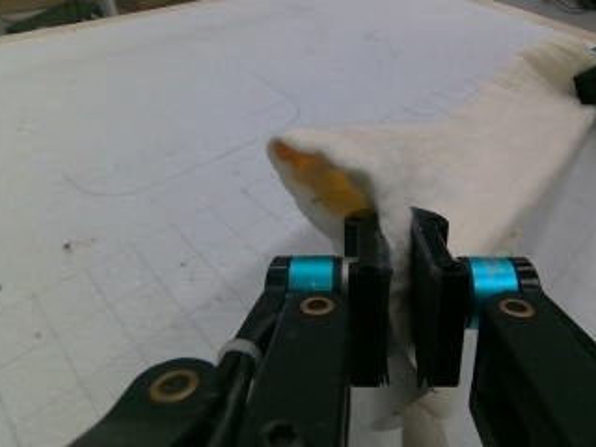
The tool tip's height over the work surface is 6 cm.
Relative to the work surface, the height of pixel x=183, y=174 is 0 cm.
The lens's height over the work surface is 14 cm.
